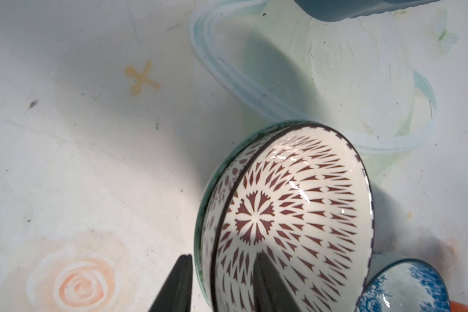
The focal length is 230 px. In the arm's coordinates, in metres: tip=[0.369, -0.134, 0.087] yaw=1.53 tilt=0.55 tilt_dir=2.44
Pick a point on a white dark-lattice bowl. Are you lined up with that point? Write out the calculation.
White dark-lattice bowl: pixel (291, 213)
Going straight down, the gripper lands at: (186, 196)
Error right in the picture ≈ 0.073 m
Error up in the picture ≈ -0.012 m
Picture right, in the arm's axes = (cos(yaw), sin(yaw)) = (cos(1.53), sin(1.53)) = (0.041, 0.999)
Picture up, in the arm's axes = (-sin(yaw), cos(yaw)) = (-0.999, 0.041)
Move = error right × picture right + error up × picture up = 0.073 × (0.041, 0.999) + (-0.012) × (-0.999, 0.041) = (0.015, 0.072) m
New position = tip + move = (0.369, -0.134) + (0.015, 0.072) = (0.384, -0.062) m
Distance to move = √(0.015² + 0.072²) = 0.074 m
Lined up (within 0.02 m)? 0.074 ≥ 0.02, so no
